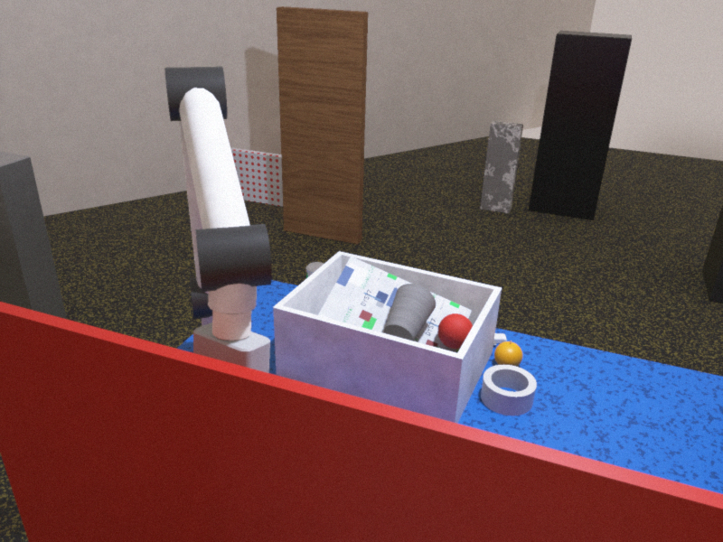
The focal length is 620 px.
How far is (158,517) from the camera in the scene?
0.930 m

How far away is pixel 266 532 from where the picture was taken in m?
0.850

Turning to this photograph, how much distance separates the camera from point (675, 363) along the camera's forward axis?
2.496 meters

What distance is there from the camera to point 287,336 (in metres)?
1.282

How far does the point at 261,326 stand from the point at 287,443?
774 millimetres

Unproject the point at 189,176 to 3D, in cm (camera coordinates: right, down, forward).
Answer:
(-30.9, -16.9, 111.1)

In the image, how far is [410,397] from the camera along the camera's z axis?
1.208 metres

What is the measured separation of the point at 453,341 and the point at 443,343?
0.032 meters

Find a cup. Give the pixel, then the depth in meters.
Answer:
(409,312), 1.248 meters

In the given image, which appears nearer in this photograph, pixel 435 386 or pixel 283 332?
pixel 435 386

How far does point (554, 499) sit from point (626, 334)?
2243mm

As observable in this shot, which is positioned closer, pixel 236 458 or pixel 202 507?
pixel 236 458

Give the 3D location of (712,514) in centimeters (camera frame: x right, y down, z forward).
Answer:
(33.2, 23.0, 58.6)

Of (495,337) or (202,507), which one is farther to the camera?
(495,337)

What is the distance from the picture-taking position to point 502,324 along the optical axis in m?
2.726

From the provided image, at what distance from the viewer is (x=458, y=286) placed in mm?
1393

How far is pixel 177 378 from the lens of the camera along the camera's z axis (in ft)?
2.565

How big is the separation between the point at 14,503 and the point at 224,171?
4.739 ft
